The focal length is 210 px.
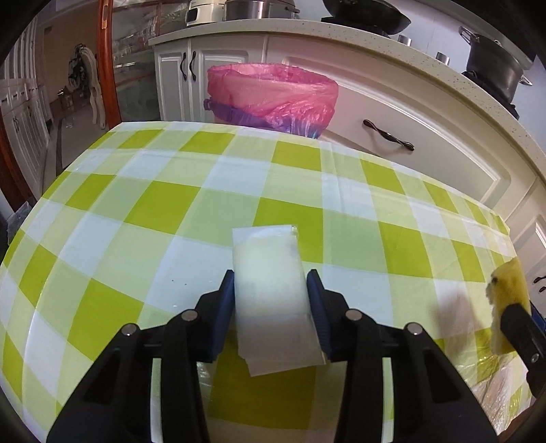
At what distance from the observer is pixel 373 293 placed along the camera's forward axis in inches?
5.34

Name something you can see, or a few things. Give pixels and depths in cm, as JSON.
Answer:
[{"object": "table", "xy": [136, 218], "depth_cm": 15.5}, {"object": "white plastic packet", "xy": [273, 293], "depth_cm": 11.0}]

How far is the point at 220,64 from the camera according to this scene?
53.7cm

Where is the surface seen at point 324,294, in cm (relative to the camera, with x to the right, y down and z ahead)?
(2.5, 3.4, 9.6)

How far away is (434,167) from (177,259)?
49.1cm

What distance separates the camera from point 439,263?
15.9 centimetres

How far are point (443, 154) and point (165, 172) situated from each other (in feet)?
1.626

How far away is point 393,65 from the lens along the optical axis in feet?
0.901

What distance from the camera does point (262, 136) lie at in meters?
0.262

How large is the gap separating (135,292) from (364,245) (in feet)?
0.587

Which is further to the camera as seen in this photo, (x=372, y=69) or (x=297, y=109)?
(x=372, y=69)

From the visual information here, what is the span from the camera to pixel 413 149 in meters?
0.357

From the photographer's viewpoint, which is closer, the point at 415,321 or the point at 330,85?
the point at 415,321

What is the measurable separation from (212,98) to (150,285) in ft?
1.075

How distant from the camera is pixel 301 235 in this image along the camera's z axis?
0.163 metres

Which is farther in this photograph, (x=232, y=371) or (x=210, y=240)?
(x=210, y=240)

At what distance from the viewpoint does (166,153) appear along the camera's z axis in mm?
220

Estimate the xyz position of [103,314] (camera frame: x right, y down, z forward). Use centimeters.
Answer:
(-11.6, 6.2, 9.9)
